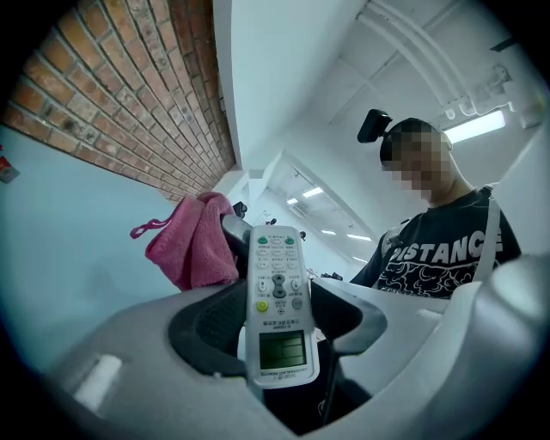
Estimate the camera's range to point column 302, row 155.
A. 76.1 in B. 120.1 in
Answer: A
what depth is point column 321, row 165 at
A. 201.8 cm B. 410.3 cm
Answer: A
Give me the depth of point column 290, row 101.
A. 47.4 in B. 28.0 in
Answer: A
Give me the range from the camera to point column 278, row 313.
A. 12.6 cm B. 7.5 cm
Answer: B
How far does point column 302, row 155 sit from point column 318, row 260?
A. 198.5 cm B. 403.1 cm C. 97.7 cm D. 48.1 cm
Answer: B
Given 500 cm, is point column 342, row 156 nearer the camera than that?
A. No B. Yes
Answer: B
